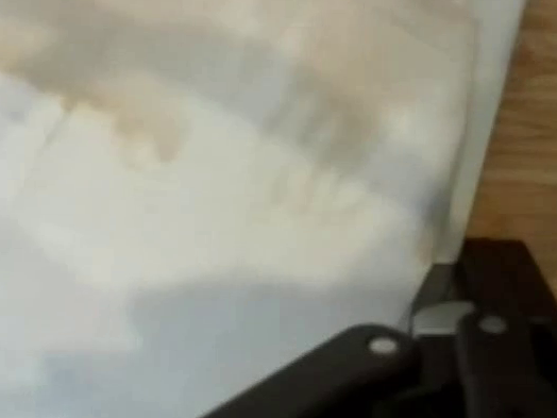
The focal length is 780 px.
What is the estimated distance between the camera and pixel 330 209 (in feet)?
0.503

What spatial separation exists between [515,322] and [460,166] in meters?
0.042

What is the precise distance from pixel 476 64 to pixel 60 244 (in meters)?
0.087

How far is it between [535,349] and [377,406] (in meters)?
0.028

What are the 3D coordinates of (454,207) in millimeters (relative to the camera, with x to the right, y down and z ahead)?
(37, 0, 162)

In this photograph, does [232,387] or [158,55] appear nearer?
[158,55]

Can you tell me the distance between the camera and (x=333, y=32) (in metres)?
0.139

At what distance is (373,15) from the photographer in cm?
13.9

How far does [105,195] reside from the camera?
150mm

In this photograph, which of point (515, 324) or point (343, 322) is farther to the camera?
point (343, 322)

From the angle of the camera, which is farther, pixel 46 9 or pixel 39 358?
pixel 39 358

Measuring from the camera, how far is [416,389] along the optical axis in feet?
0.389

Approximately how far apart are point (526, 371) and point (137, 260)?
81mm

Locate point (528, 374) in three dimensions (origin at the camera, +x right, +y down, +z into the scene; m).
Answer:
(0.034, 0.023, 0.105)

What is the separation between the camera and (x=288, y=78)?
142 millimetres

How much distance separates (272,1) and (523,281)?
0.225 ft

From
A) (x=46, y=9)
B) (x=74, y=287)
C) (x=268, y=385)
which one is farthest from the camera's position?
(x=74, y=287)

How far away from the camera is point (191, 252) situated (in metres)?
0.156

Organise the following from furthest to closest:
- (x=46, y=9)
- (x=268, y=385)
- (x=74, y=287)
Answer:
(x=74, y=287), (x=46, y=9), (x=268, y=385)

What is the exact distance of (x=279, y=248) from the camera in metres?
0.156

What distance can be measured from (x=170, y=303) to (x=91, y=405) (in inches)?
1.21

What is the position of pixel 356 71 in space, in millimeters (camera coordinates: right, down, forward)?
(14, -25, 142)

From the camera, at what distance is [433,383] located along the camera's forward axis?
0.393ft
